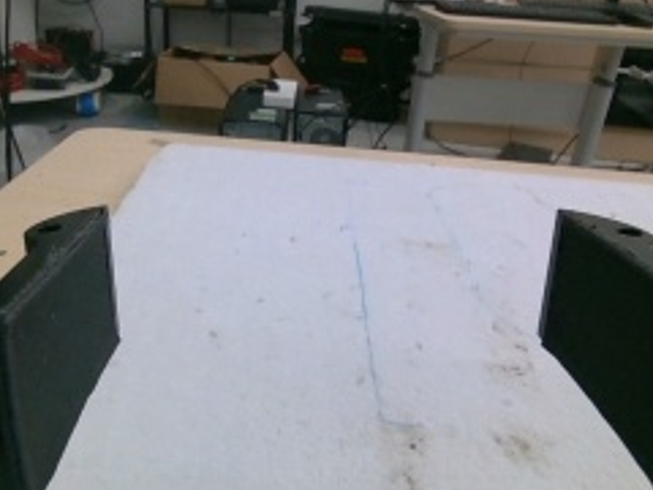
(1) camera distance: pixel x=597, y=279 less than pixel x=278, y=325? Reply YES or NO.
Solution: YES
(2) camera distance: pixel x=425, y=96 less than pixel x=88, y=221? Reply YES or NO.
Solution: NO
(3) camera distance: pixel x=472, y=344 less than pixel x=257, y=466? Reply YES or NO.
Solution: NO
